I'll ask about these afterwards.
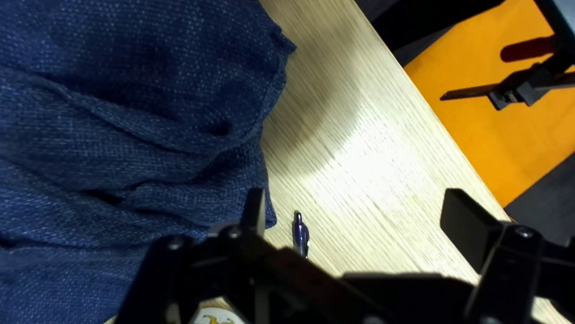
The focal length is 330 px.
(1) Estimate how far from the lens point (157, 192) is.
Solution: 225mm.
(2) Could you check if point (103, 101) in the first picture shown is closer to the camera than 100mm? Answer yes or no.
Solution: No.
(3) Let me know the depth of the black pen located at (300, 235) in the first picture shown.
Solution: 324mm.
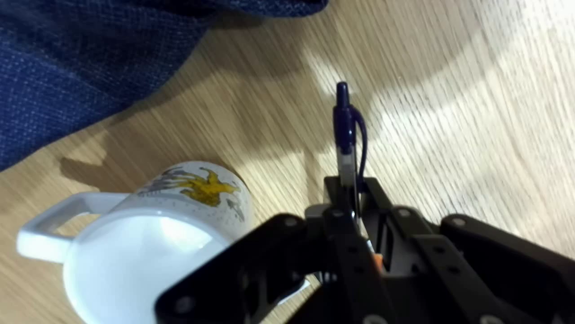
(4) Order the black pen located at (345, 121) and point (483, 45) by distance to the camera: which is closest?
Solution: The black pen located at (345, 121).
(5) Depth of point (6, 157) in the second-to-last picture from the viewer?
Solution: 208mm.
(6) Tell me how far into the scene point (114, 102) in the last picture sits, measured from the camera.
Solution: 206mm.
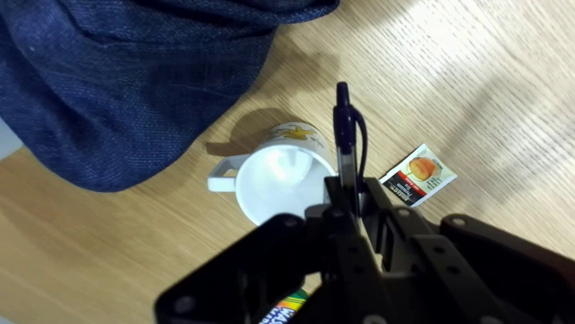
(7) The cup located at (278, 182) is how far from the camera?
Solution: 331mm.
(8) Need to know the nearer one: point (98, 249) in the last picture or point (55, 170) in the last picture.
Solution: Point (55, 170) in the last picture.
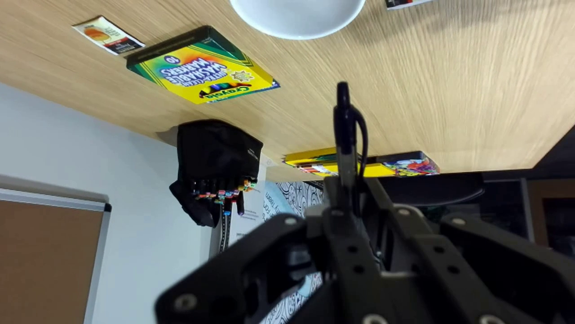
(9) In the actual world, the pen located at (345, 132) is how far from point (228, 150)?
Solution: 574mm.
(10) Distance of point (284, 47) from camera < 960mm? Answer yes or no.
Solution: Yes.
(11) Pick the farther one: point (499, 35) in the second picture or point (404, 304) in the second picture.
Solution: Point (499, 35) in the second picture.
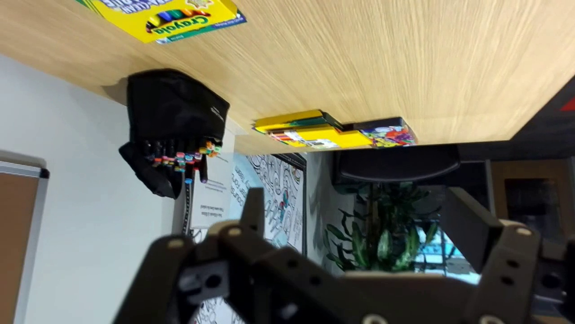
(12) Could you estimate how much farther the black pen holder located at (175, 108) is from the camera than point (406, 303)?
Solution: 510mm.
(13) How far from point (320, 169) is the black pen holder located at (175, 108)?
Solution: 1894mm.
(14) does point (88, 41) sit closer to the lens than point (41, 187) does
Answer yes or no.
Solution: Yes.
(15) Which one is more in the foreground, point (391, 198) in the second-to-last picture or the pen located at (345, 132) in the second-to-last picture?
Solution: The pen located at (345, 132) in the second-to-last picture.
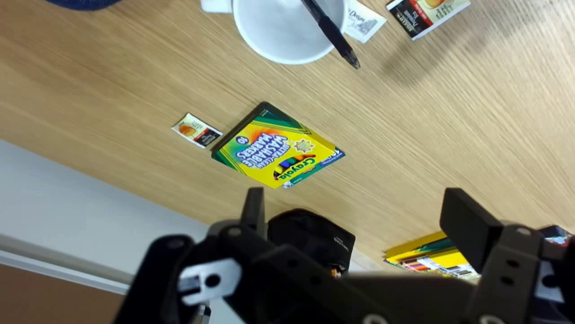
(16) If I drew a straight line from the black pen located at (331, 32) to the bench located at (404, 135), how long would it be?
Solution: 276mm.
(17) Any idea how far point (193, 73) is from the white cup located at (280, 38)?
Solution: 182mm.
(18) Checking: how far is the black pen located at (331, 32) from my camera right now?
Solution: 280mm.
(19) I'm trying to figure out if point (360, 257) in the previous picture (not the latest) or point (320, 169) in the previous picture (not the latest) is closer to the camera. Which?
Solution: Point (360, 257) in the previous picture (not the latest).
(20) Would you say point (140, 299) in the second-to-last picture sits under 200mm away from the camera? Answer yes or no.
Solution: Yes.
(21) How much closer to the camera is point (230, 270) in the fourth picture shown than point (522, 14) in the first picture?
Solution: 894mm.
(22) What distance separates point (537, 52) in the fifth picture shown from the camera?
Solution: 511mm.
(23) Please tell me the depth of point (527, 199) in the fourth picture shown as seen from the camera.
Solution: 4415mm.
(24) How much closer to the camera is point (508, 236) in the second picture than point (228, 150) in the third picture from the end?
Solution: 585mm.
